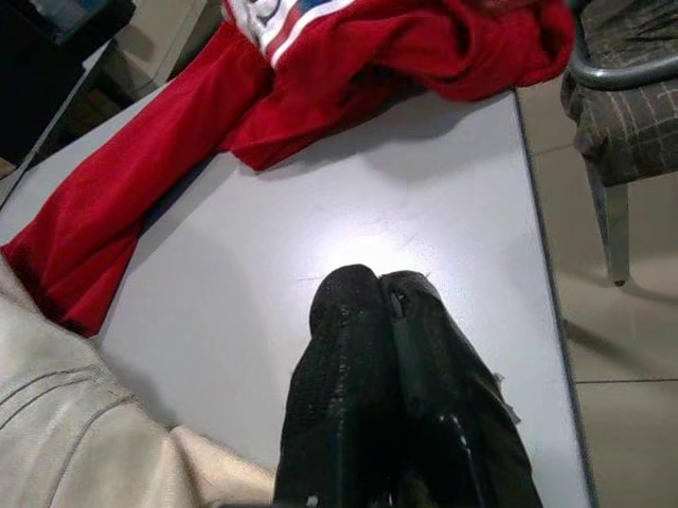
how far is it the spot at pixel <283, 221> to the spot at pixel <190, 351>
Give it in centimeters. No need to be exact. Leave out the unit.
9
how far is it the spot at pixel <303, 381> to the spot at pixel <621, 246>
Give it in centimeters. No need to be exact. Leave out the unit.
81
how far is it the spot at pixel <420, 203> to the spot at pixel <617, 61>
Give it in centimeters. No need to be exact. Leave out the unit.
53
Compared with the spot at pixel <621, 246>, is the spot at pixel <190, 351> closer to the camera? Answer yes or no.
yes
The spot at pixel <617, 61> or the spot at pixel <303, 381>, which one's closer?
spot at pixel <303, 381>
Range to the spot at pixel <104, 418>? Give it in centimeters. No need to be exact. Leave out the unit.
16
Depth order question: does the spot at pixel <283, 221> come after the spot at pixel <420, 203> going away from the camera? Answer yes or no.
yes
